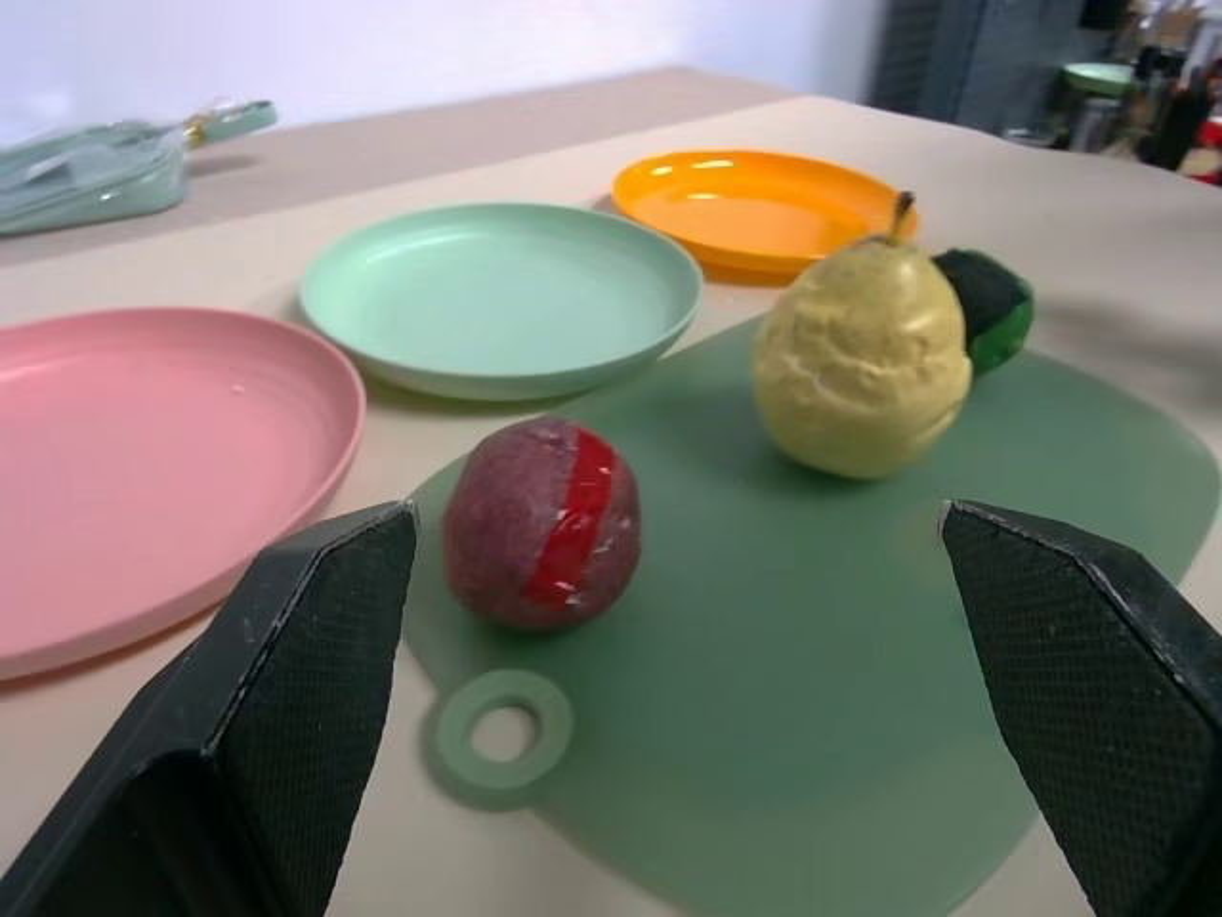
Prompt: Looking at the red fruit, how wide is it? No need to be exact. Tell me briefly.
Response: Maybe 53 millimetres.

